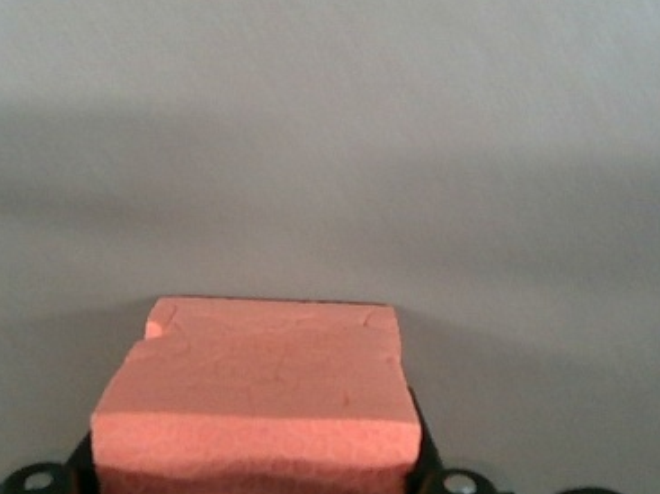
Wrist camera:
Given the orange block at (258,419) and the point at (202,329), the farther one from the lens is the point at (202,329).
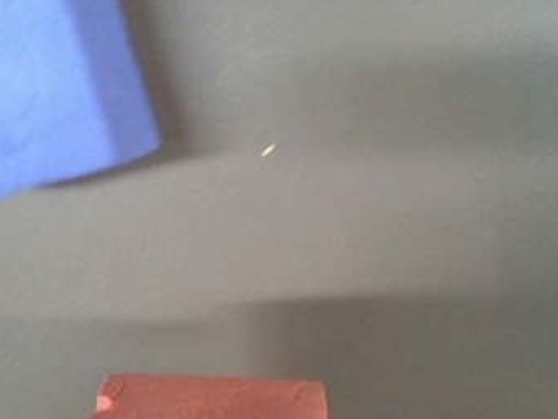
Given the blue block at (9,79) and the point at (281,20), the farther one from the lens is the point at (281,20).
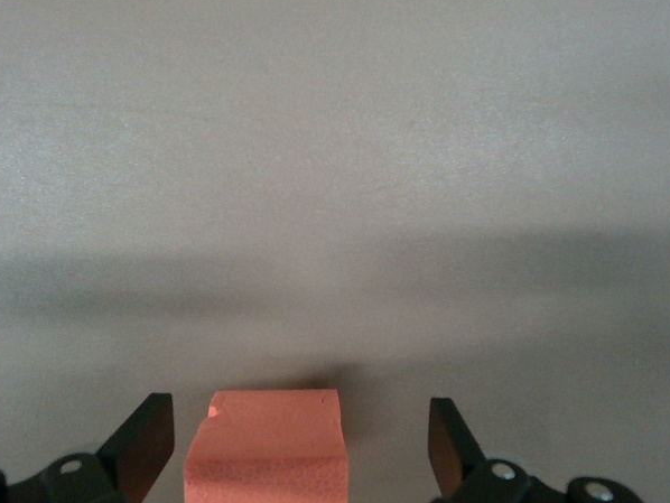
Given the orange block at (267,455) and the point at (353,456), the farther one from the lens is the point at (353,456).
